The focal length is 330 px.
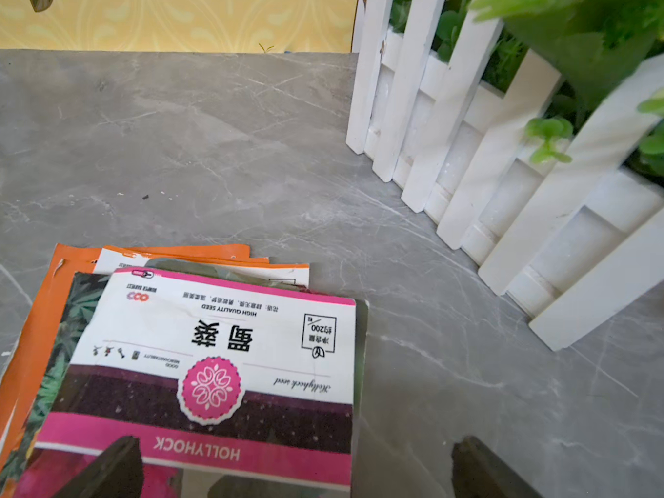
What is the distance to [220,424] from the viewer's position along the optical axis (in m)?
0.12

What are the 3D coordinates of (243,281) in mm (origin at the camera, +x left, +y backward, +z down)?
(46, -163, 16)

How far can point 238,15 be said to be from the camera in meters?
0.36

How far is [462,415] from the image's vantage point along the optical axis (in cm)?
16.4

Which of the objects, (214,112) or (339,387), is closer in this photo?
(339,387)

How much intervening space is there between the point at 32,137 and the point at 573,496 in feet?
1.32

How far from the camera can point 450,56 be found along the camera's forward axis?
194 millimetres

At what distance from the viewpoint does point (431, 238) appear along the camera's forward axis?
23.3cm

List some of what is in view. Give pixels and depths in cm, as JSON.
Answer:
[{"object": "top seed bag", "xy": [209, 367], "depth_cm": 13.4}]

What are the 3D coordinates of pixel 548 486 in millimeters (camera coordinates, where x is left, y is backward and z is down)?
(-92, -151, 96)

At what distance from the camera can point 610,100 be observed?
13.4cm

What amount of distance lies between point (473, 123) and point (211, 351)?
0.571 ft

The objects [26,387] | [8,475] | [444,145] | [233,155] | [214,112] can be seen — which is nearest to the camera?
[8,475]

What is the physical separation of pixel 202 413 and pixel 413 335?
0.12m

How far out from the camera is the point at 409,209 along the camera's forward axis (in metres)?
0.25

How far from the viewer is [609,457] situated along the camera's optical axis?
0.16 metres

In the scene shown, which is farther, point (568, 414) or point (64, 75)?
point (64, 75)

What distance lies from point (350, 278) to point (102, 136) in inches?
9.13
